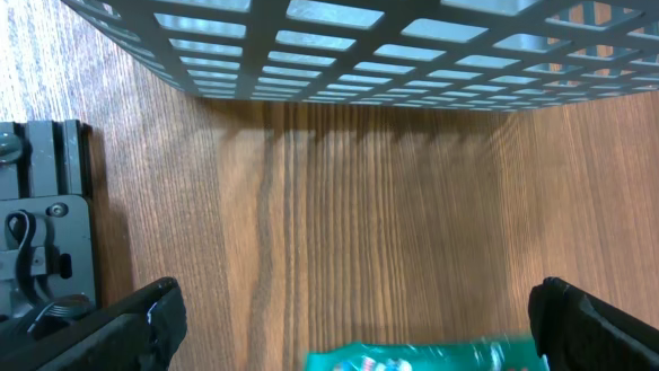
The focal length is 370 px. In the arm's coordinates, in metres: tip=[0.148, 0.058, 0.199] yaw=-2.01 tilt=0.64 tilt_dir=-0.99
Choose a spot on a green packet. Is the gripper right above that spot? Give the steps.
Green packet: pixel (504, 353)
Going straight down, the gripper lands at: (263, 229)
Gap right in the image: about 0.232 m
Gap up in the image: about -0.126 m
Image right, in the arm's axes = (cos(yaw), sin(yaw)) = (cos(-2.01), sin(-2.01)) = (-0.425, -0.905)
Image up, in the arm's axes = (-sin(yaw), cos(yaw)) = (0.905, -0.425)
Move = gap right * image right + gap up * image up = 0.232 * (-0.425, -0.905) + (-0.126) * (0.905, -0.425) = (-0.213, -0.156) m
Target = tip + move = (0.148, 0.058) + (-0.213, -0.156) = (-0.065, -0.098) m
Distance to move = sqrt((-0.213)^2 + (-0.156)^2) = 0.264 m
Lined up (within 0.02 m)? 0.264 >= 0.02, so no
